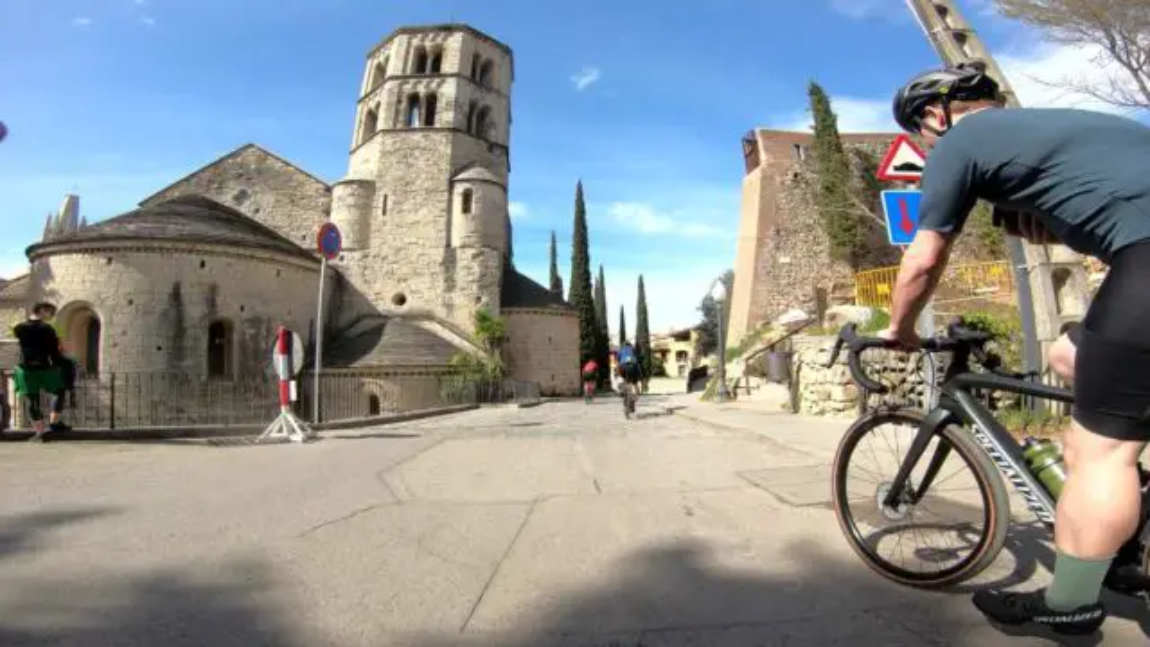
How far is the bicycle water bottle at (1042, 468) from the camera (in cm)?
184.1
